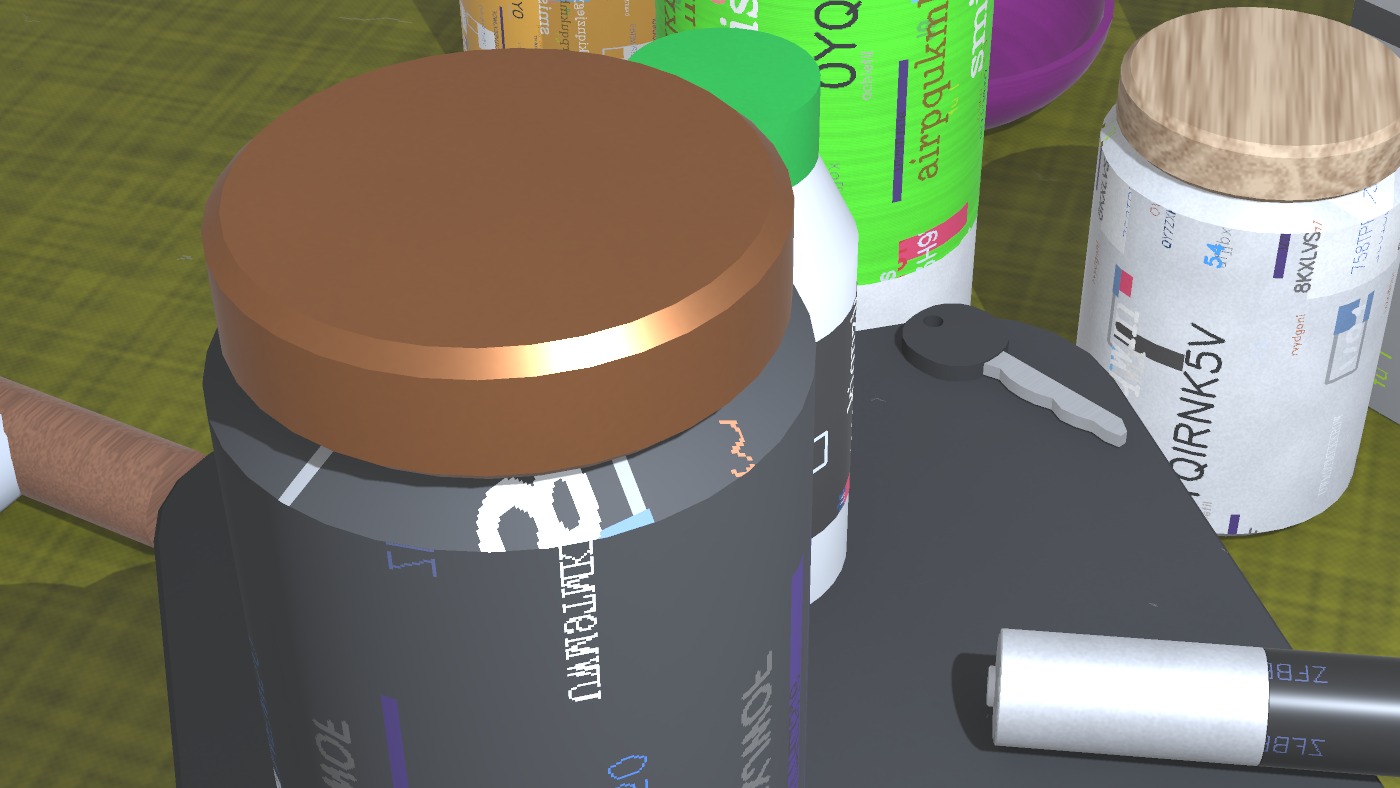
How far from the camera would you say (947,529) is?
0.394 meters

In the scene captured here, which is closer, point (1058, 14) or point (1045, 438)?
point (1045, 438)

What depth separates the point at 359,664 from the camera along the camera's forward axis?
219mm

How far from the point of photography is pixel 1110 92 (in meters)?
0.741

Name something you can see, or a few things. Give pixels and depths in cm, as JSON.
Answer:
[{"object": "jar", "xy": [1248, 253], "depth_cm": 50.7}, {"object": "key", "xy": [984, 352], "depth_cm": 42.8}]

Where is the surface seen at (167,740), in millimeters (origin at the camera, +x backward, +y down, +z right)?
(-514, 80, -123)

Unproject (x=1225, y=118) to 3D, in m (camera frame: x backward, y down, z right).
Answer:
(-0.503, -0.062, 0.118)

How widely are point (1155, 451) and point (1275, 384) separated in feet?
0.428

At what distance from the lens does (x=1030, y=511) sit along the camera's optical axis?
0.397 m

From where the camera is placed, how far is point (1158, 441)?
0.548 meters

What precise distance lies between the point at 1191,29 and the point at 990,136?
0.185 meters

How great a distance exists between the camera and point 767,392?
0.718ft

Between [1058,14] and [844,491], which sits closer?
[844,491]

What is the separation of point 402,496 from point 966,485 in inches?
8.29

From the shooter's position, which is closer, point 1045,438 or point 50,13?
point 1045,438

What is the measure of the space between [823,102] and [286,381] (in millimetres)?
360

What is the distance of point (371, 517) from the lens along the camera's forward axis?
20.7 cm

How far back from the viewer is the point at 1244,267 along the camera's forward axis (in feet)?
1.671
